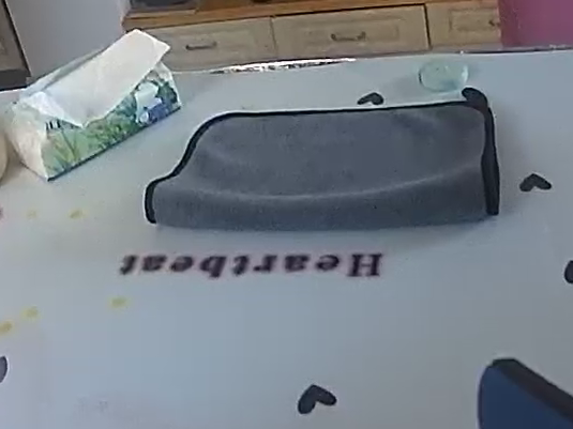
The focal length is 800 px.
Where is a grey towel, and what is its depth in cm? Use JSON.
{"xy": [367, 167], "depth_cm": 68.8}
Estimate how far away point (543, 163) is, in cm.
65.3
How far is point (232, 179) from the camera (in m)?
0.72
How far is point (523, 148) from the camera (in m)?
0.68
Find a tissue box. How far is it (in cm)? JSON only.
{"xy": [111, 95], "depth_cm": 81.7}
